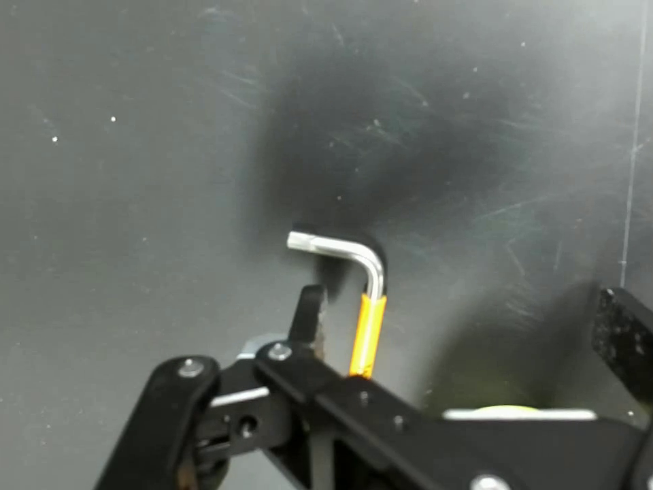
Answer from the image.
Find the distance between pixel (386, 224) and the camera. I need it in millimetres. 165
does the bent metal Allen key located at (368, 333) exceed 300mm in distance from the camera no
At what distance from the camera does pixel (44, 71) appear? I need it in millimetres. 165
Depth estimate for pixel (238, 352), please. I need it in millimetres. 189
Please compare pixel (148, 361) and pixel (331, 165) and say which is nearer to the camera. pixel (331, 165)
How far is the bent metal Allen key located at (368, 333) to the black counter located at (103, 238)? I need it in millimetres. 98
